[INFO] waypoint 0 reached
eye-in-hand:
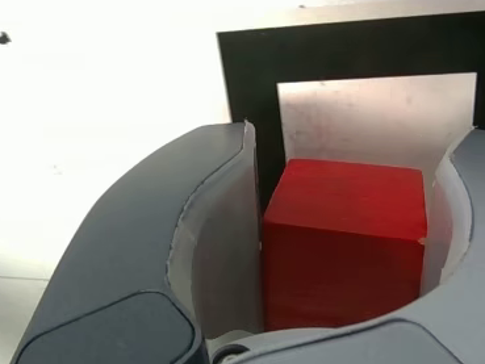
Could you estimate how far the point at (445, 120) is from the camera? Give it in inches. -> 6 inches.
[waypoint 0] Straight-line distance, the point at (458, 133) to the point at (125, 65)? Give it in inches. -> 4 inches.
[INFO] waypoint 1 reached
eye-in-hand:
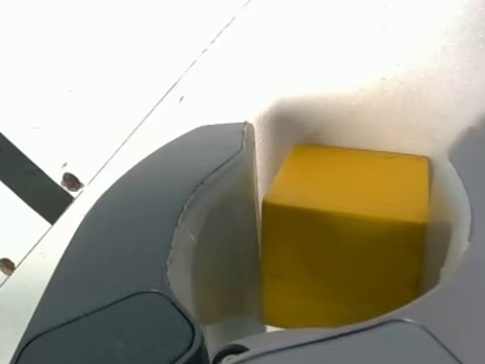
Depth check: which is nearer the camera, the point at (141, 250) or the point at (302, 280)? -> The point at (141, 250).
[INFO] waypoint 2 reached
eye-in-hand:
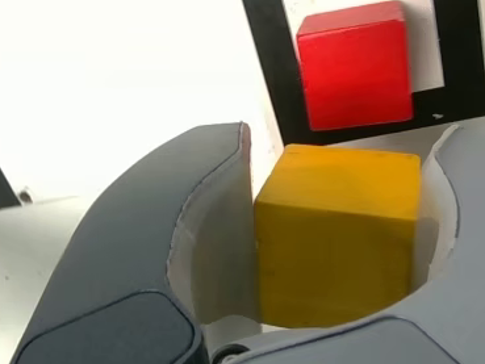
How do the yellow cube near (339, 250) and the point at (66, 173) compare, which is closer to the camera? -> The yellow cube near (339, 250).
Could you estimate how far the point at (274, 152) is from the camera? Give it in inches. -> 10 inches.
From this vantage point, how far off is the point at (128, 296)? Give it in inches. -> 3 inches.
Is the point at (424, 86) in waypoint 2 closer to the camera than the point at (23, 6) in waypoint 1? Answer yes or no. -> No.
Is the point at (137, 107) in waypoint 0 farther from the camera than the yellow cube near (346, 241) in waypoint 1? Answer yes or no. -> Yes.
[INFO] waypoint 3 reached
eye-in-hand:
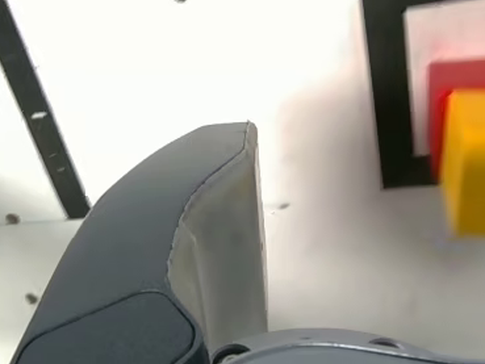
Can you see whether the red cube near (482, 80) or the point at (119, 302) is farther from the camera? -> The red cube near (482, 80).
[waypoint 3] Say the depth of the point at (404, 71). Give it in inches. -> 9 inches.
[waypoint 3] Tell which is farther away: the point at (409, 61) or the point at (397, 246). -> The point at (397, 246).
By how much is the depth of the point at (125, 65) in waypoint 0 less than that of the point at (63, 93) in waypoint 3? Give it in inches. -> 4 inches.
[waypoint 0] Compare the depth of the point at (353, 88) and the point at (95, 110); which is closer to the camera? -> The point at (353, 88).
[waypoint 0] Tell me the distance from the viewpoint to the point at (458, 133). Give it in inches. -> 6 inches.
